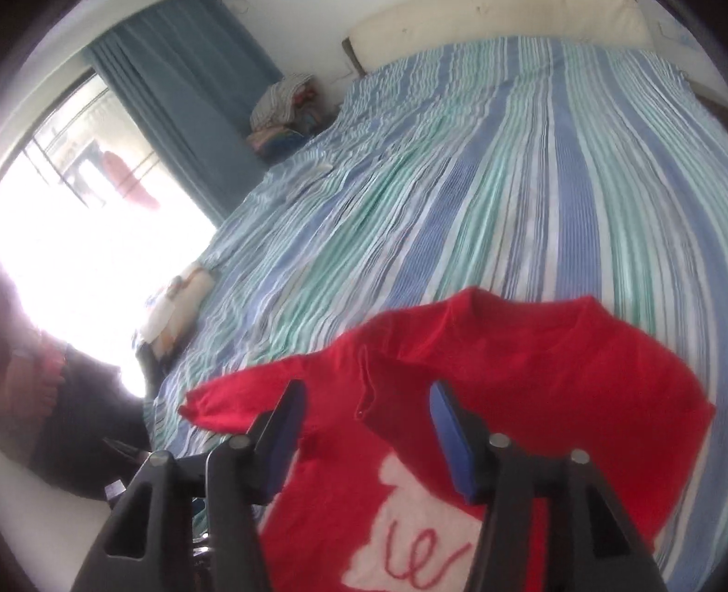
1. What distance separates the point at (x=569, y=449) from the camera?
Approximately 15.4 cm.
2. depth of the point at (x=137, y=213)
157.2 cm, roughly.
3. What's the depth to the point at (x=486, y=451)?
Approximately 7.1 cm.
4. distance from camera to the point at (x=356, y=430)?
The camera is 26.6 cm from the point at (x=356, y=430).
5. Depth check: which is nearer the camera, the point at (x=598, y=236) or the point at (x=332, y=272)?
That would be the point at (x=598, y=236).
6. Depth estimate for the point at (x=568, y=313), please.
The camera is 21.6 cm from the point at (x=568, y=313).
